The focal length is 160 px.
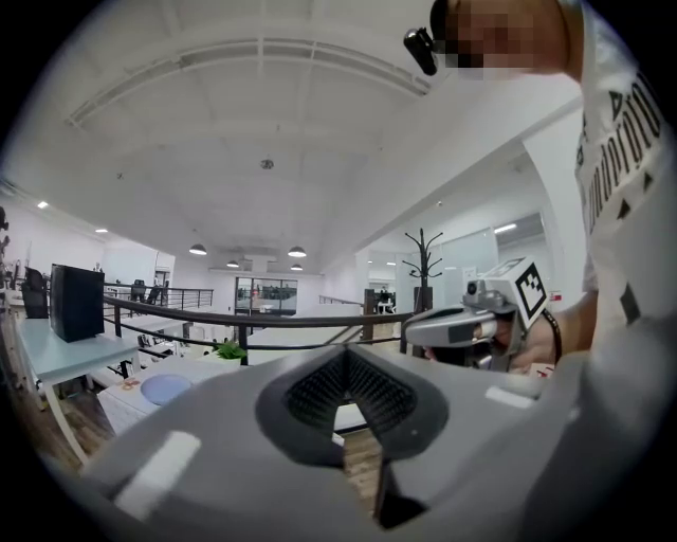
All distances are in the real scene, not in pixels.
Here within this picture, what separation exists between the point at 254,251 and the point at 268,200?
3420 mm

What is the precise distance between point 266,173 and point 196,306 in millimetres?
6107

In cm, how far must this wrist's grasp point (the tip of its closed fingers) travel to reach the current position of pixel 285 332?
274.5

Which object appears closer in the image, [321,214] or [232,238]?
[321,214]

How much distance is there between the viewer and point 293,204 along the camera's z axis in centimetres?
415.0

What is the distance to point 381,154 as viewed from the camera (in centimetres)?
225.5

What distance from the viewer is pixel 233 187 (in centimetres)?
322.9

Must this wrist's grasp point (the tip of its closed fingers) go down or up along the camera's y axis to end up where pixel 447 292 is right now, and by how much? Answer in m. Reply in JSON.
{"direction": "down", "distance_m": 0.473}

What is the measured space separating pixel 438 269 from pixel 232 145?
4991 millimetres

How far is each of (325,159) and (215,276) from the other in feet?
22.733

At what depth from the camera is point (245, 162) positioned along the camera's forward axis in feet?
8.305

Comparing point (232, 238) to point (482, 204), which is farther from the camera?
point (232, 238)

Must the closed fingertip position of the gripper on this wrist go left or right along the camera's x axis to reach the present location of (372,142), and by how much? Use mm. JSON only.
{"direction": "right", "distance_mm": 505}

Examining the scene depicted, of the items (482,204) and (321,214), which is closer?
(482,204)

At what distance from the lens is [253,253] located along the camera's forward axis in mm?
6529

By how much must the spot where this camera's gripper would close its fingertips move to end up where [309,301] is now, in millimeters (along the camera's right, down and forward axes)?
(-1535, 1455, 7141)

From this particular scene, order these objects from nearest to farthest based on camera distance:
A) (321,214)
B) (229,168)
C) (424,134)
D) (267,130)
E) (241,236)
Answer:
1. (424,134)
2. (267,130)
3. (229,168)
4. (321,214)
5. (241,236)

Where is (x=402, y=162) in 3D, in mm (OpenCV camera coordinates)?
(777, -1373, 1753)

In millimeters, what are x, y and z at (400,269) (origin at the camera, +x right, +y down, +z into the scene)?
(1662, 14, 4380)

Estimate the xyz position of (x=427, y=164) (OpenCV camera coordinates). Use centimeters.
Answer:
(88.5, -108.0, 135.3)

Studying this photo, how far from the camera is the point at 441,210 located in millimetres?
2945

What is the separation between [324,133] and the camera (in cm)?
208.4

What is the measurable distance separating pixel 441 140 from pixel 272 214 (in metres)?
4.662

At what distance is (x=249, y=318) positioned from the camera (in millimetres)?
1040

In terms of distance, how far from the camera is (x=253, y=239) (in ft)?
20.374

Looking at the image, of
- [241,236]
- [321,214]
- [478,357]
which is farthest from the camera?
[241,236]

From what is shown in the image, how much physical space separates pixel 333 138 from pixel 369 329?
3.324 metres
